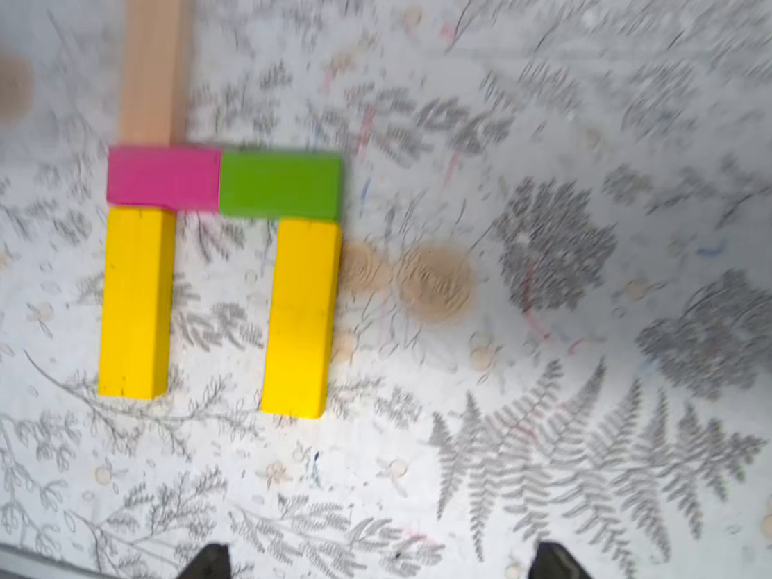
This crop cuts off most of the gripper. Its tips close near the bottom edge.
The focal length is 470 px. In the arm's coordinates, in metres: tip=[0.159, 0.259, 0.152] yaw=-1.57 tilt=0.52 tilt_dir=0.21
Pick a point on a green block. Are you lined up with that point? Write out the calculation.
Green block: pixel (274, 186)
Spot straight below the gripper: (416, 421)
Error right in the picture ≈ -0.071 m
Error up in the picture ≈ 0.110 m
Picture right, in the arm's axes = (cos(yaw), sin(yaw)) = (cos(-1.57), sin(-1.57)) = (0.001, -1.000)
Picture up, in the arm's axes = (-sin(yaw), cos(yaw)) = (1.000, 0.001)
Move = error right × picture right + error up × picture up = -0.071 × (0.001, -1.000) + 0.110 × (1.000, 0.001) = (0.110, 0.071) m
Target = tip + move = (0.159, 0.259) + (0.110, 0.071) = (0.269, 0.330) m
Length of the move = √(0.110² + 0.071²) = 0.131 m
Lined up (within 0.02 m)? 0.131 ≥ 0.02, so no
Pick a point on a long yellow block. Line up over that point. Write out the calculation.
Long yellow block: pixel (307, 241)
Spot straight below the gripper: (416, 421)
Error right in the picture ≈ -0.054 m
Error up in the picture ≈ 0.084 m
Picture right, in the arm's axes = (cos(yaw), sin(yaw)) = (cos(-1.57), sin(-1.57)) = (0.001, -1.000)
Picture up, in the arm's axes = (-sin(yaw), cos(yaw)) = (1.000, 0.001)
Move = error right × picture right + error up × picture up = -0.054 × (0.001, -1.000) + 0.084 × (1.000, 0.001) = (0.084, 0.054) m
Target = tip + move = (0.159, 0.259) + (0.084, 0.054) = (0.243, 0.313) m
Length of the move = √(0.084² + 0.054²) = 0.100 m
Lined up before the move (within 0.02 m)? 0.100 ≥ 0.02, so no
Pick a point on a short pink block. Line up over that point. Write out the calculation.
Short pink block: pixel (154, 177)
Spot straight below the gripper: (416, 421)
Error right in the picture ≈ -0.134 m
Error up in the picture ≈ 0.115 m
Picture right, in the arm's axes = (cos(yaw), sin(yaw)) = (cos(-1.57), sin(-1.57)) = (0.001, -1.000)
Picture up, in the arm's axes = (-sin(yaw), cos(yaw)) = (1.000, 0.001)
Move = error right × picture right + error up × picture up = -0.134 × (0.001, -1.000) + 0.115 × (1.000, 0.001) = (0.115, 0.134) m
Target = tip + move = (0.159, 0.259) + (0.115, 0.134) = (0.274, 0.393) m
Length of the move = √(0.115² + 0.134²) = 0.177 m
Lined up before the move (within 0.02 m)? 0.177 ≥ 0.02, so no
